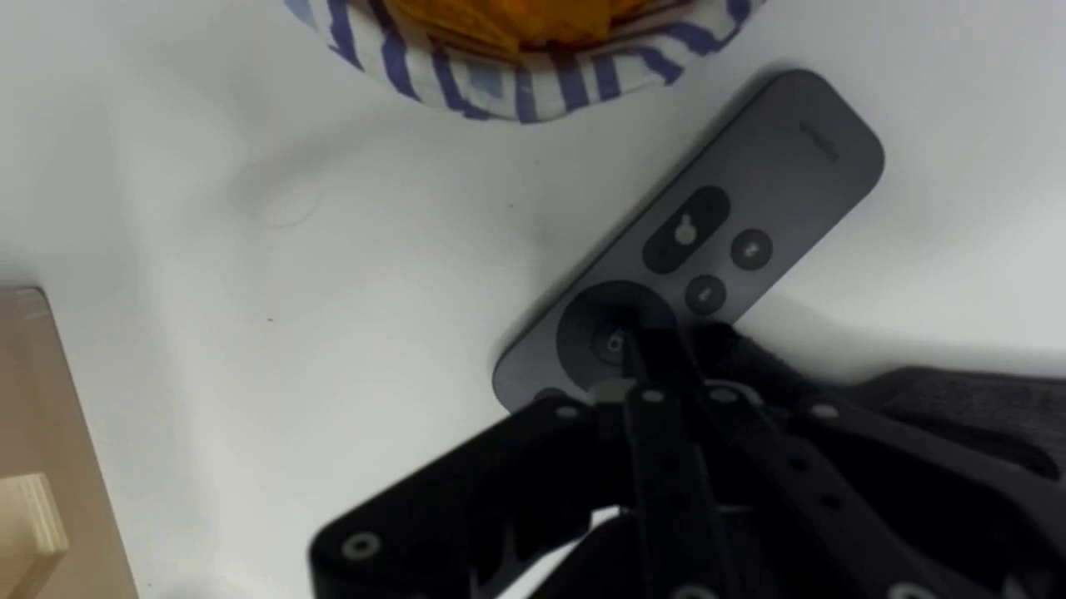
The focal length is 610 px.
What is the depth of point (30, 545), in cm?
18.3
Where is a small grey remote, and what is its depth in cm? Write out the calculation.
Location: (799, 141)
Endpoints: (637, 216), (740, 317)
Size in pixels = sqrt((740 - 637)**2 + (317 - 216)**2) = 144 px
True size ~ 4.8 cm
Depth = focal length * true size / size in pixels = 610 * 4.8 / 144 = 20.3 cm
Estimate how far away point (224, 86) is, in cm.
18.5
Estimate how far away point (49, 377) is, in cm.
19.4
